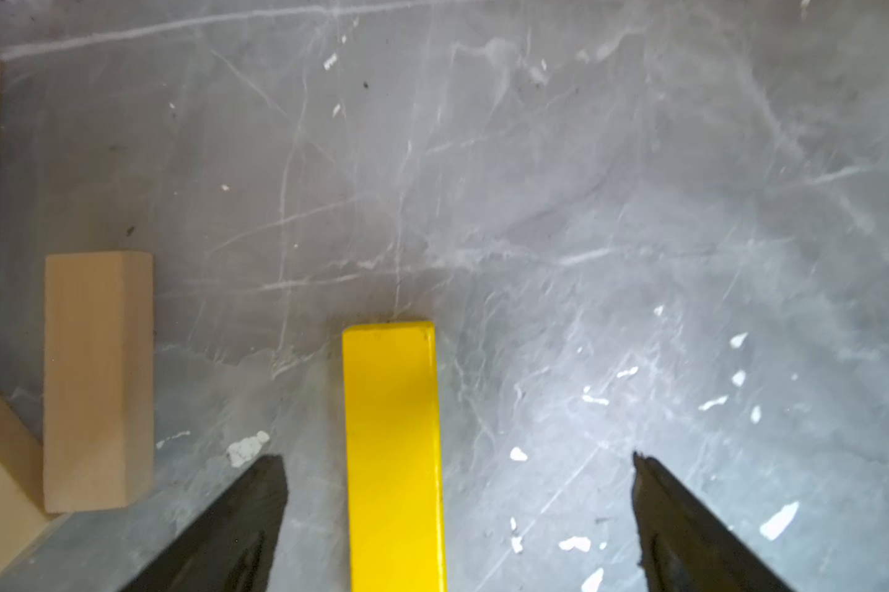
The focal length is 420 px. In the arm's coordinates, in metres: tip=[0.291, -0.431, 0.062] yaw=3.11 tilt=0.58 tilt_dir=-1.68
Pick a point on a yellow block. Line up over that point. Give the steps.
Yellow block: pixel (389, 353)
Going straight down, the gripper lands at: (443, 426)
Error right in the image ≈ -0.018 m
Error up in the image ≈ 0.022 m
Image right, in the arm's axes = (cos(yaw), sin(yaw)) = (cos(3.11), sin(3.11)) = (-1.000, 0.032)
Image up, in the arm's axes = (-sin(yaw), cos(yaw)) = (-0.032, -1.000)
Move = error right × image right + error up × image up = -0.018 × (-1.000, 0.032) + 0.022 × (-0.032, -1.000) = (0.017, -0.023) m
New position = tip + move = (0.291, -0.431) + (0.017, -0.023) = (0.308, -0.454) m
Length of the move = √(0.017² + (-0.023)²) = 0.029 m
Lined up before the move (within 0.02 m)? 0.029 ≥ 0.02, so no
